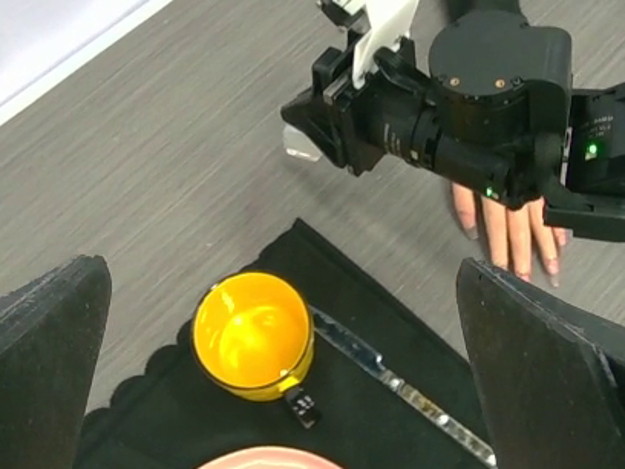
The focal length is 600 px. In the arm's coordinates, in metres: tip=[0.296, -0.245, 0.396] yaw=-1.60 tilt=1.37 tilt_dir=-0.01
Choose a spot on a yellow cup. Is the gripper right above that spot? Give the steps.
Yellow cup: pixel (253, 322)
Going straight down, the gripper lands at: (324, 441)
Gap right in the image: about -0.059 m
Gap up in the image: about 0.094 m
Image right, in the arm's axes = (cos(yaw), sin(yaw)) = (cos(-1.60), sin(-1.60)) = (-0.029, -1.000)
Image up, in the arm's axes = (-sin(yaw), cos(yaw)) = (1.000, -0.029)
Move = gap right * image right + gap up * image up = -0.059 * (-0.029, -1.000) + 0.094 * (1.000, -0.029) = (0.096, 0.056) m
Target = tip + move = (0.296, -0.245) + (0.096, 0.056) = (0.392, -0.189) m
Distance to move = sqrt(0.096^2 + 0.056^2) = 0.111 m
Lined up (within 0.02 m)? 0.111 >= 0.02, so no
